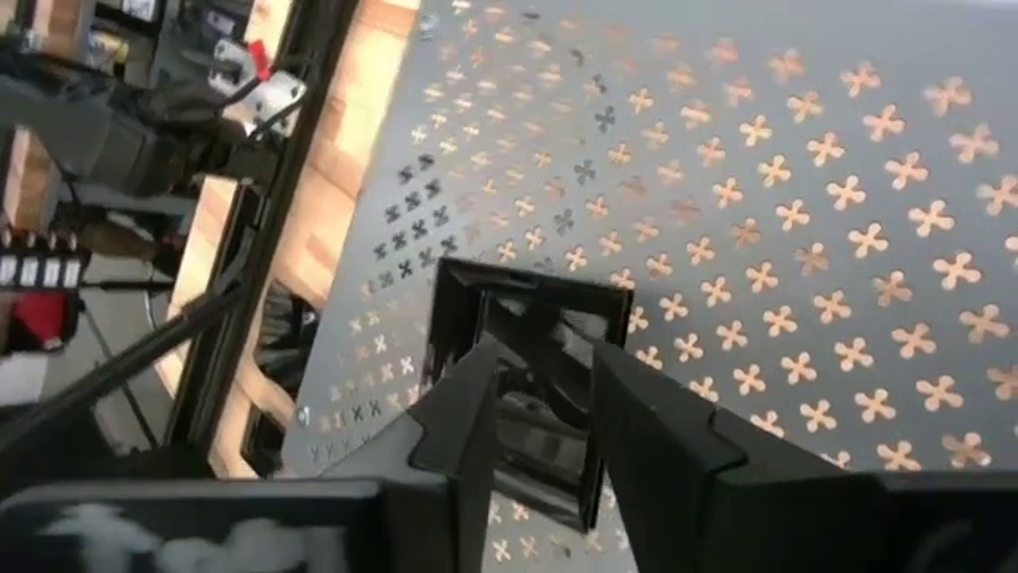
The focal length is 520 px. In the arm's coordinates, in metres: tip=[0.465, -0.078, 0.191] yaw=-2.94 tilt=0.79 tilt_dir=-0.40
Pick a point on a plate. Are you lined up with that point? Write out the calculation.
Plate: pixel (525, 398)
Where the gripper would land if lowered straight down: (637, 359)
Gap right in the image ≈ -0.024 m
Gap up in the image ≈ -0.010 m
Image right, in the arm's axes = (cos(yaw), sin(yaw)) = (cos(-2.94), sin(-2.94)) = (-0.980, -0.200)
Image up, in the arm's axes = (-sin(yaw), cos(yaw)) = (0.200, -0.980)
Move = gap right * image right + gap up * image up = -0.024 * (-0.980, -0.200) + (-0.010) * (0.200, -0.980) = (0.022, 0.015) m
Goal = tip + move = (0.465, -0.078) + (0.022, 0.015) = (0.487, -0.063) m
Length of the move = sqrt(0.022^2 + 0.015^2) = 0.027 m
Lined up (within 0.02 m)? 0.027 >= 0.02, so no
